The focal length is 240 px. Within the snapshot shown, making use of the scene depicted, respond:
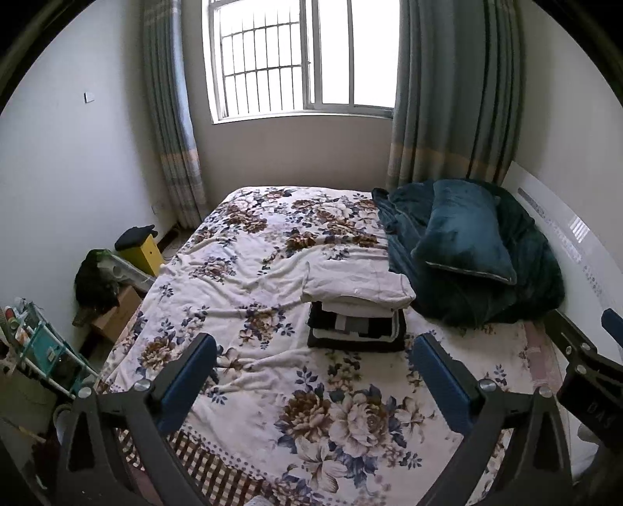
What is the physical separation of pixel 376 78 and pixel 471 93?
693mm

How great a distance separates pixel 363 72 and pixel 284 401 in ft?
6.161

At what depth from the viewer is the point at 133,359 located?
1.956ft

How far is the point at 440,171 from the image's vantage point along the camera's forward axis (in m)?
1.435

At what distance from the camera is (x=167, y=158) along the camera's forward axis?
5.078 feet

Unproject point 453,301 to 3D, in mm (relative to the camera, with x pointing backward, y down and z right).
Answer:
(-759, 139, 512)

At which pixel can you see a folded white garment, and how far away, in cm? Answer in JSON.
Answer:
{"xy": [358, 286], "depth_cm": 63.8}

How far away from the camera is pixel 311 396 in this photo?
56.8 cm

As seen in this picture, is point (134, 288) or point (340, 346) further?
point (134, 288)

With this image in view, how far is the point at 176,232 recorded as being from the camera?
202.2 cm

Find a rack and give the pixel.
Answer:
[35,350]

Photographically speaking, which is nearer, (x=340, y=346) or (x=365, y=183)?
(x=340, y=346)

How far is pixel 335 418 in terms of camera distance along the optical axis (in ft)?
1.707

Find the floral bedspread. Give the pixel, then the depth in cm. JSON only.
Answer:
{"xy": [249, 280], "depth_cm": 88.4}

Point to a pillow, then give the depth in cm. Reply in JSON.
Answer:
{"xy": [465, 233], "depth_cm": 76.9}

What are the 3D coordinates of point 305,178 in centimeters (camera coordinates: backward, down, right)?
(-175.5, -65.5, -6.1)

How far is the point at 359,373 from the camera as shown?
2.024 ft

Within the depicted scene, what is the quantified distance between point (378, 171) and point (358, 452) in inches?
66.32

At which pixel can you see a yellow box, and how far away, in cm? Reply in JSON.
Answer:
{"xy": [142, 253], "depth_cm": 130.3}

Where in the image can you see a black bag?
[95,280]

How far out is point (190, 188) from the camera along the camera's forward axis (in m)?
1.799

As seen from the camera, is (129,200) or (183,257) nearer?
(183,257)

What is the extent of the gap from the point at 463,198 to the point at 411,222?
0.295 m
